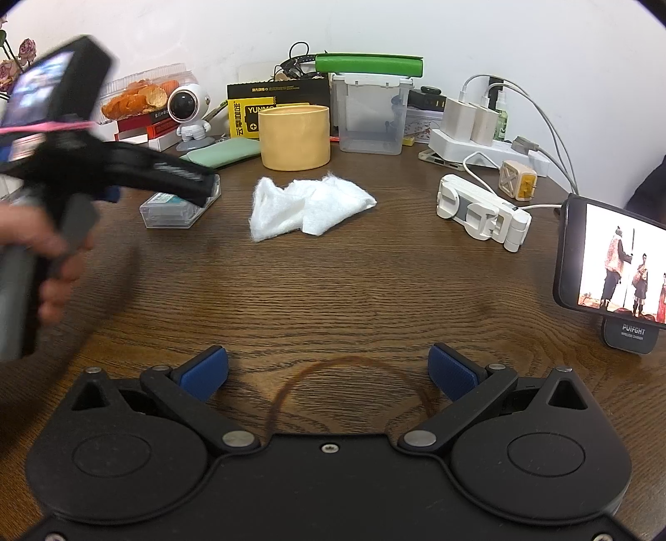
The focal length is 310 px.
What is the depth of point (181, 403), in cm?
6.7
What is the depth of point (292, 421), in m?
0.129
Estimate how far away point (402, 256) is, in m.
0.228
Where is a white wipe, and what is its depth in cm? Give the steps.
Pixel: (311, 207)
Edges: (252, 210), (374, 198)
Size in pixels = √((374 − 252)² + (210 − 198)²) = 123 px
Physical size ≈ 10.7 cm
Depth = focal length × physical size / size in pixels = 310 × 10.7 / 123 = 27.0 cm
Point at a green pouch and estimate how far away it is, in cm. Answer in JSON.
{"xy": [229, 151], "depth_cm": 41.6}
